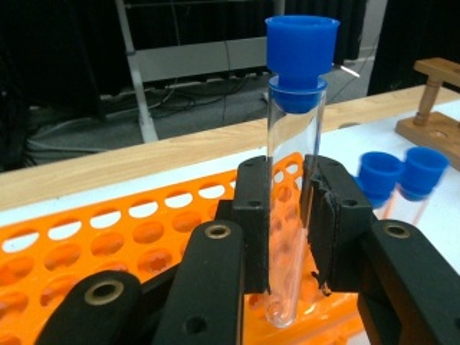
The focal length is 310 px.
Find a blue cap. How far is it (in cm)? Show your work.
Location: (427, 161)
Edges: (405, 196), (432, 150)
Span in pixels = sqrt((432 - 405)^2 + (196 - 150)^2) = 53 px
Real span ≈ 2.2 cm
Depth = focal length * real span / span in pixels = 310 * 2.2 / 53 = 12.9 cm
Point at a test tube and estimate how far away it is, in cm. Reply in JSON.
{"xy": [302, 35], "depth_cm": 5.5}
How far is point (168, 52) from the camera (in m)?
1.507
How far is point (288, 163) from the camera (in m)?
0.074
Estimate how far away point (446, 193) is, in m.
0.287
